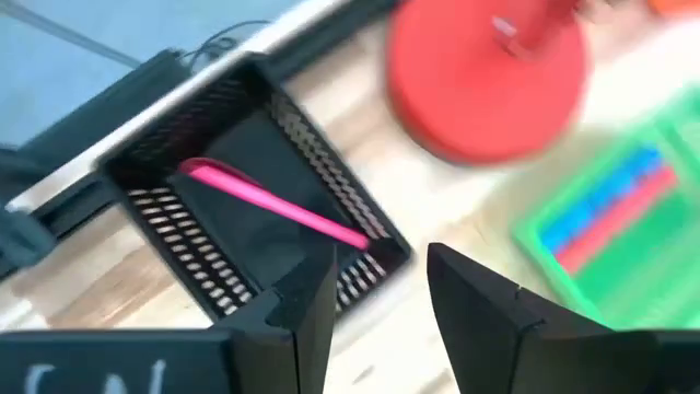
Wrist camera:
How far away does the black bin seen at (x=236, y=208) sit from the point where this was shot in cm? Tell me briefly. About 24.9 cm from the camera.
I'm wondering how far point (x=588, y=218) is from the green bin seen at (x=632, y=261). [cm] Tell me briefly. Roughly 5.7 cm.
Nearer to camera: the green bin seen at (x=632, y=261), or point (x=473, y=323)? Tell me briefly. Point (x=473, y=323), I think.
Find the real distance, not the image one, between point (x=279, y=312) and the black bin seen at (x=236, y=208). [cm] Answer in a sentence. I get 19.8 cm.
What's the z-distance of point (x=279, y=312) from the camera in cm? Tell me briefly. 6.4 cm or so.
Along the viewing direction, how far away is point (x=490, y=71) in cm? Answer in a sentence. Its depth is about 24.2 cm.
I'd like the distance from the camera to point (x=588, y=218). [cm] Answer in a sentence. It's roughly 25.5 cm from the lens.
